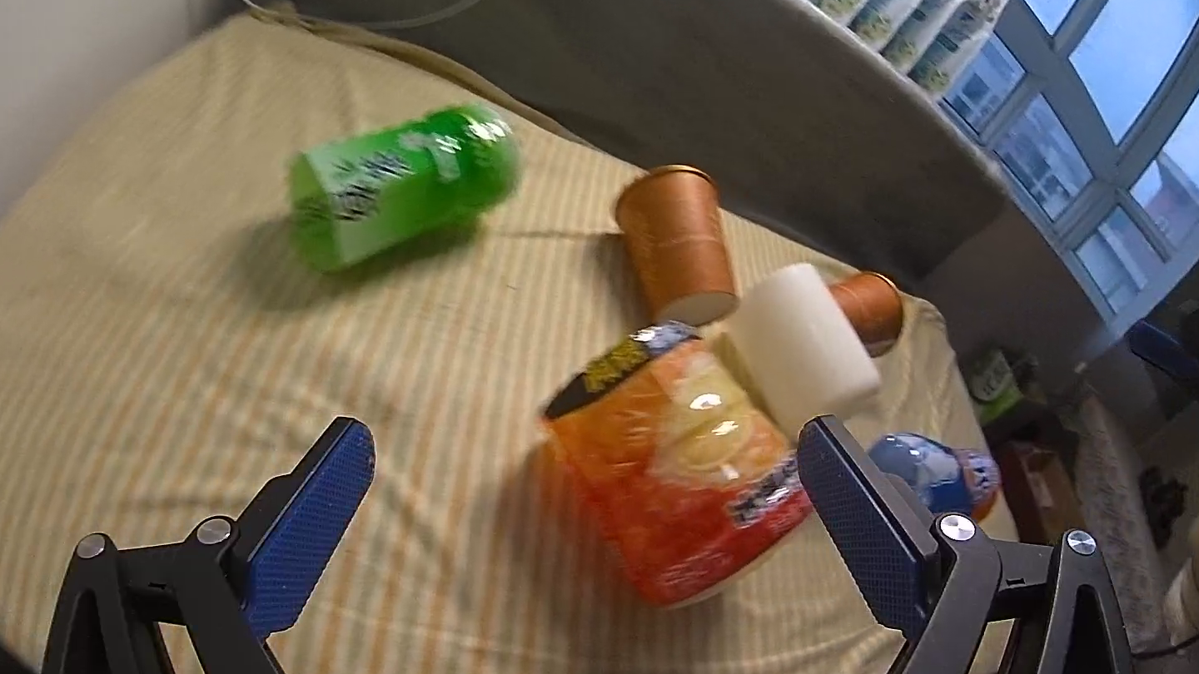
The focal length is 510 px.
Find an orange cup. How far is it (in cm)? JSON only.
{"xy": [669, 220], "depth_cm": 30.1}
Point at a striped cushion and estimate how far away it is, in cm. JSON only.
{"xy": [183, 386], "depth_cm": 15.8}
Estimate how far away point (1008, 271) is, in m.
0.567
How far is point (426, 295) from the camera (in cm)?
25.3
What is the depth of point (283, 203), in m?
0.242
